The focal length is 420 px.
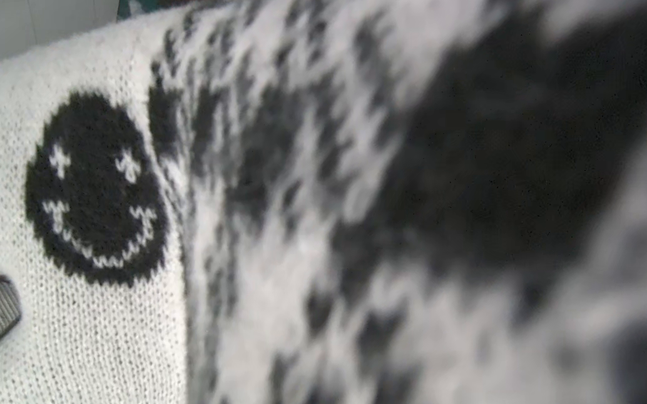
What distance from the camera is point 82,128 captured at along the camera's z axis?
5.65 inches

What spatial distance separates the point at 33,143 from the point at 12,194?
0.066 feet

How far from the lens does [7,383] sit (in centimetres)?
15.0

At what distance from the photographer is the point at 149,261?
5.61 inches

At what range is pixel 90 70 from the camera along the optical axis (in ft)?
0.484

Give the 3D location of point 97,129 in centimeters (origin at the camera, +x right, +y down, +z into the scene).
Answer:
(-7.7, -2.3, 14.1)

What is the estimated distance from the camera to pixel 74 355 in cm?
14.9

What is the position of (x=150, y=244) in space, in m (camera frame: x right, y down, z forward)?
(-0.061, 0.014, 0.141)

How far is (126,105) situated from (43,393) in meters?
0.110

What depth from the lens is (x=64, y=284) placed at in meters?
0.150

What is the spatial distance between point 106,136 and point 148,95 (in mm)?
27

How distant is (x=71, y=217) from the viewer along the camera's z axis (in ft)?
0.486

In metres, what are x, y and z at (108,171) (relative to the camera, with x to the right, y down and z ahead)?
(-0.075, -0.010, 0.142)

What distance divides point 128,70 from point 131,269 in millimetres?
63

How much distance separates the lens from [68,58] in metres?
0.150

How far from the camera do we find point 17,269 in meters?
0.149
